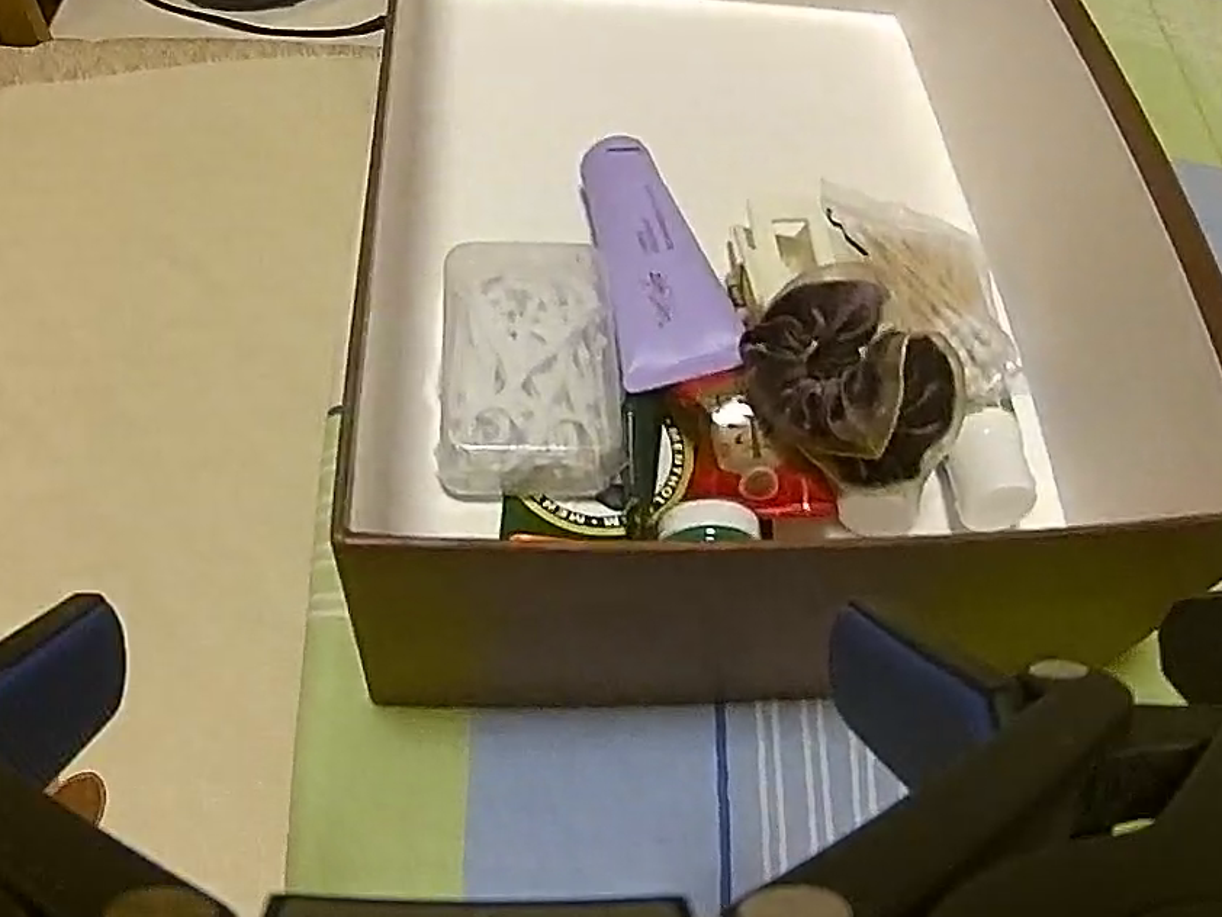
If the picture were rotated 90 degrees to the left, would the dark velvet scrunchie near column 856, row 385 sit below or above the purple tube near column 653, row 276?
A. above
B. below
A.

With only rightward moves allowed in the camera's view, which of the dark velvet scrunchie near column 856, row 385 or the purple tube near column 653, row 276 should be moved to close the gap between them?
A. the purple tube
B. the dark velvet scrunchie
A.

